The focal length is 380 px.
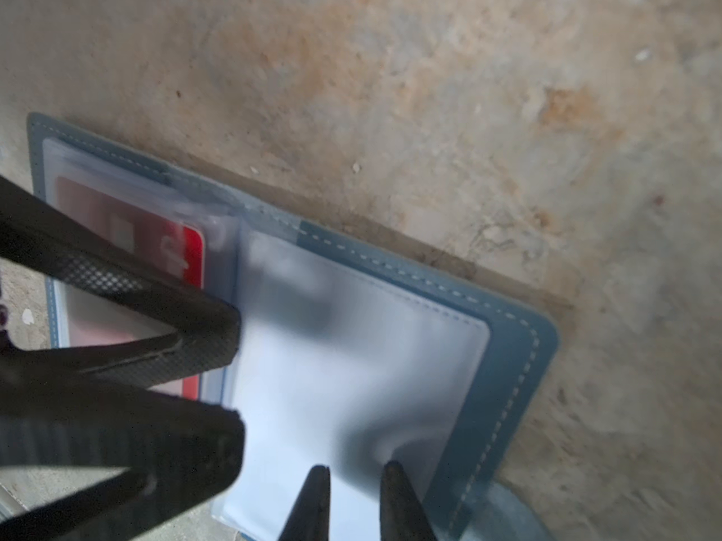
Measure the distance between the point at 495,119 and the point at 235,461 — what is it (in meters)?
0.076

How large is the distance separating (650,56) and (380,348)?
7.0cm

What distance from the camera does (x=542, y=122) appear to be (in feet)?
0.232

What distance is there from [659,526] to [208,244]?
116 mm

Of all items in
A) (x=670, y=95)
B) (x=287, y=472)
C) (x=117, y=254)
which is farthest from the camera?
(x=287, y=472)

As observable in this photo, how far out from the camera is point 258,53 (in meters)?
0.088

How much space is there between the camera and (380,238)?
8.8 cm

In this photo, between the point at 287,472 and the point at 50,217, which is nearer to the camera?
the point at 50,217

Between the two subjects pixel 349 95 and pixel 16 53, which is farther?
pixel 16 53

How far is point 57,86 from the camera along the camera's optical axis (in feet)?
0.382

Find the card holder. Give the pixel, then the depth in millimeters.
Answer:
(512, 339), 79 millimeters

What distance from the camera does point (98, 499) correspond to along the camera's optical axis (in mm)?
60

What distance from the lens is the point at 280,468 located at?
0.107m

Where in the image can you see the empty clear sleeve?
(355, 351)

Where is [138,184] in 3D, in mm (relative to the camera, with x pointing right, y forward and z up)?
(-61, 101, 22)

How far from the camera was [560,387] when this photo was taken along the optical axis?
8.1 centimetres

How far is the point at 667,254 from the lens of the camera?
0.225 ft

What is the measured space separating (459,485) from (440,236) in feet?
0.178

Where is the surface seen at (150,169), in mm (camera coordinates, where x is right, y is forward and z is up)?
(-58, 102, 26)
